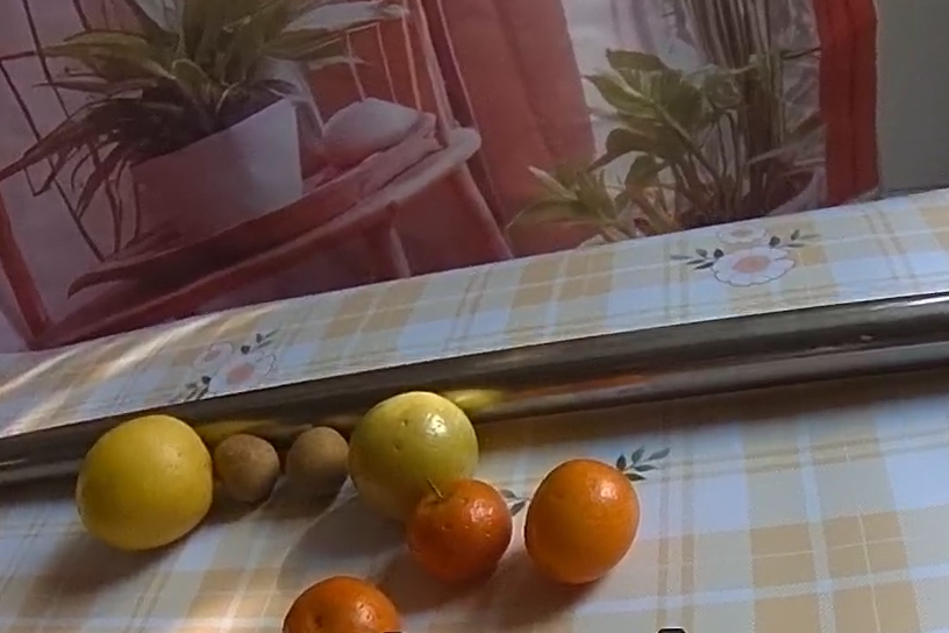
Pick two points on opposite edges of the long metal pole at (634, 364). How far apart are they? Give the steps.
True span: about 2.8 cm
Edges: (630, 330), (639, 404)
Apparent span = sqrt((639 - 630)^2 + (404 - 330)^2) = 75 px
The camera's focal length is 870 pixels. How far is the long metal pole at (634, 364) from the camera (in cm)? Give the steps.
Depth = focal length * true span / apparent span = 870 * 2.8 / 75 = 32.5 cm
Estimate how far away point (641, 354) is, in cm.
32.0
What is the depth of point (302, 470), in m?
0.340
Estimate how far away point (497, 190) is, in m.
0.779
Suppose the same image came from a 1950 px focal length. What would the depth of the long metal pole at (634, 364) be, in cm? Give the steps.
Depth = focal length * true span / apparent span = 1950 * 2.8 / 75 = 72.8 cm
